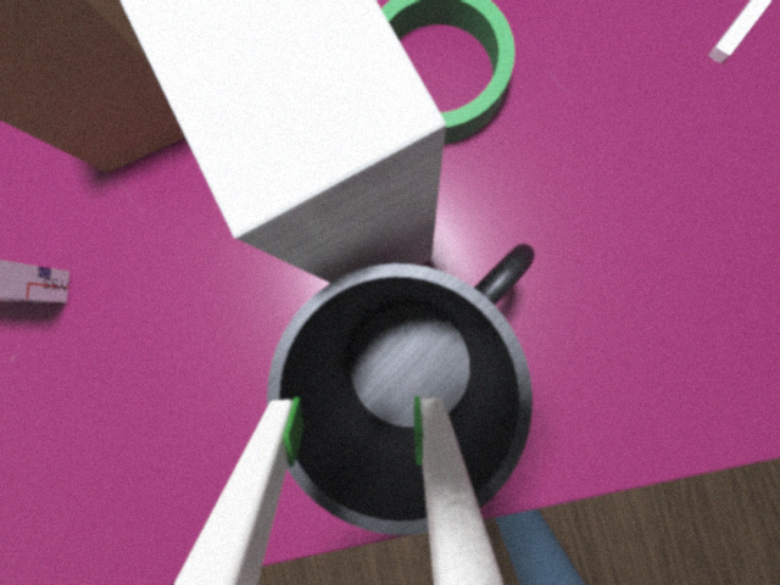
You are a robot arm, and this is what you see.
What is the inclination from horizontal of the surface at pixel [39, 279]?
around 90 deg
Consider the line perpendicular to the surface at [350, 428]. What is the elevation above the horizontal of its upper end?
around 2 deg
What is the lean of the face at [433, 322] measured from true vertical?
around 90 deg
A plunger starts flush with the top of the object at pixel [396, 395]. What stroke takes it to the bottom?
around 11.8 cm
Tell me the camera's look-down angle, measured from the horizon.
around 83 deg
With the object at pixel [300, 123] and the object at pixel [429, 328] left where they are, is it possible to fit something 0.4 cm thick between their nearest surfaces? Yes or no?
yes
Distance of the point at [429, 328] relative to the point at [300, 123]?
around 18.4 cm
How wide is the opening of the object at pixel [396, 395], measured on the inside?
around 8.4 cm
